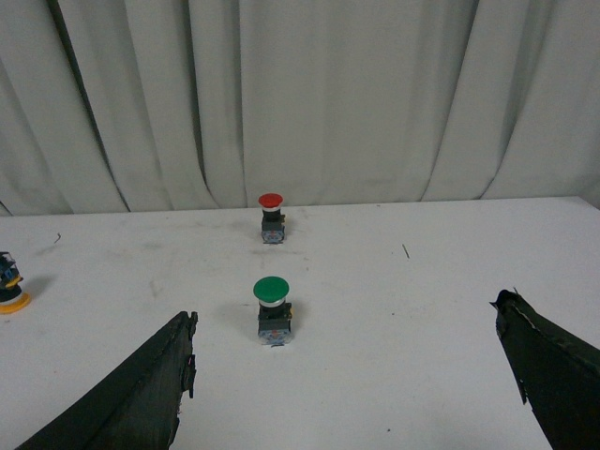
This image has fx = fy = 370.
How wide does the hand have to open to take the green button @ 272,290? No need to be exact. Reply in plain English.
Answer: That'd be about 4 cm.
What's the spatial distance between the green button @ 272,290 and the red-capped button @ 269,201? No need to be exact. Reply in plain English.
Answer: Straight line: 21 cm.
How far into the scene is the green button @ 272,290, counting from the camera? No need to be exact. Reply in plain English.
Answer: Around 40 cm.
